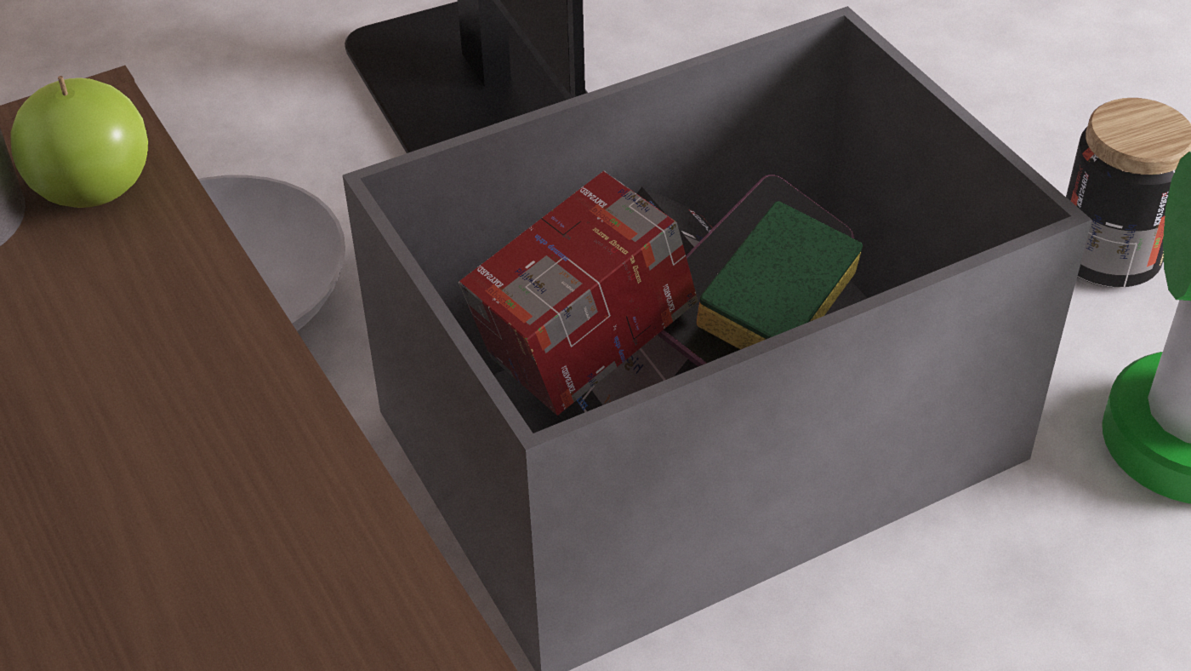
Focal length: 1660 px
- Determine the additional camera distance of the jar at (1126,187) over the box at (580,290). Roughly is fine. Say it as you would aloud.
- Twenty-four centimetres.
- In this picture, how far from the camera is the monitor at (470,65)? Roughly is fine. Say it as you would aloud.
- One hundred forty-seven centimetres.
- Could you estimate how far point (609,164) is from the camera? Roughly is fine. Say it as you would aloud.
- One hundred fourteen centimetres.
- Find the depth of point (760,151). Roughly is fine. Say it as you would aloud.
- One hundred twenty centimetres.
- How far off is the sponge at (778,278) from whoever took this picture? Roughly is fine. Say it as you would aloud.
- One hundred two centimetres.
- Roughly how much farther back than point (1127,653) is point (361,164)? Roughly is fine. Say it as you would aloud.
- Thirty-five centimetres.
